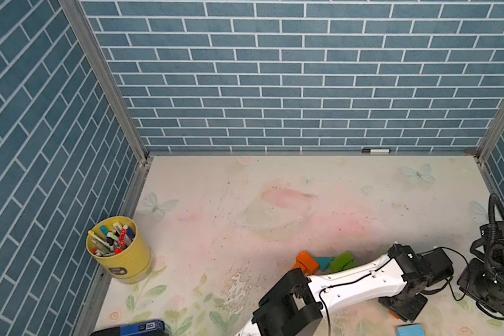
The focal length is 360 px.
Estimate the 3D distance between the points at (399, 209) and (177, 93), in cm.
76.5
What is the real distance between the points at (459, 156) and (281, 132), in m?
0.629
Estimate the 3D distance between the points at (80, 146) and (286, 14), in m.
0.627
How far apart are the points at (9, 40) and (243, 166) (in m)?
0.669
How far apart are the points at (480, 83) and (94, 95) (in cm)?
111.4
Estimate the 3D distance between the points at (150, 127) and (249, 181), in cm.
38.0
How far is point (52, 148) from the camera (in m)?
0.818
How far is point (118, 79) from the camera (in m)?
1.047
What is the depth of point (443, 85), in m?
1.066
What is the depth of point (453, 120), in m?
1.169
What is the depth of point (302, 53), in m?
0.980
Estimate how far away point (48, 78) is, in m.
0.812
